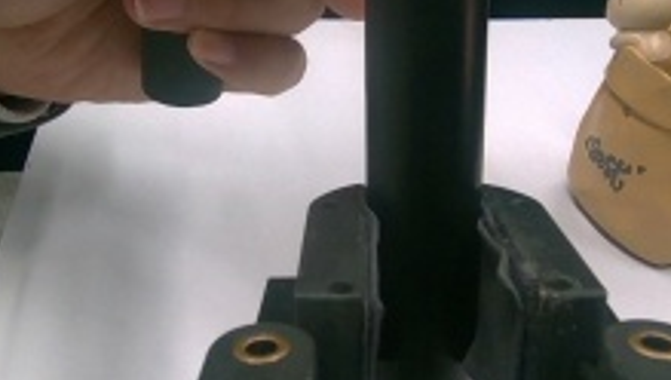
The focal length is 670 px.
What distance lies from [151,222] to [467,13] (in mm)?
218

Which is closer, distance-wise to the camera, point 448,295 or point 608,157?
point 448,295

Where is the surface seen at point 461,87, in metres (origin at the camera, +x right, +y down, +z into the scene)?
(0.015, -0.012, 0.079)

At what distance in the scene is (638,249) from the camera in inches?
10.39

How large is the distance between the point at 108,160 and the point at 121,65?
10.7 cm

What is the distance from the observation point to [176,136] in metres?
0.34

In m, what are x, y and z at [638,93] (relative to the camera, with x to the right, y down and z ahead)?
(0.115, -0.037, 0.248)

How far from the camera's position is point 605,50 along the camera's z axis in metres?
0.49

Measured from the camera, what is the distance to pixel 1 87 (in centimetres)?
22.6

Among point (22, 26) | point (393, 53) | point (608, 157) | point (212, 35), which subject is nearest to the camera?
point (393, 53)

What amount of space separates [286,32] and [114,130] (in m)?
0.18

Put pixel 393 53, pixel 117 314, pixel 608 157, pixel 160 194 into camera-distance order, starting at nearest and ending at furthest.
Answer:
1. pixel 393 53
2. pixel 117 314
3. pixel 608 157
4. pixel 160 194

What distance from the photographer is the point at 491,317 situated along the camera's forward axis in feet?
0.28

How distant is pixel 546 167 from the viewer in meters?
0.33

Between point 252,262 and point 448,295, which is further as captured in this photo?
point 252,262

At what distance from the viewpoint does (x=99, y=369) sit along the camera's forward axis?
20.5cm

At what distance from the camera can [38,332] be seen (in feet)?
0.71

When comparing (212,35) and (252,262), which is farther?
(252,262)

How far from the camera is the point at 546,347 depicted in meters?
0.07

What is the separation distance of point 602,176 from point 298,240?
0.422ft

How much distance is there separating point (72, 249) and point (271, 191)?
0.09m

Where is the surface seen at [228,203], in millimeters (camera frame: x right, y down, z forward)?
(-45, 6, 287)

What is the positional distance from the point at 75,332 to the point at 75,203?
7.8 cm
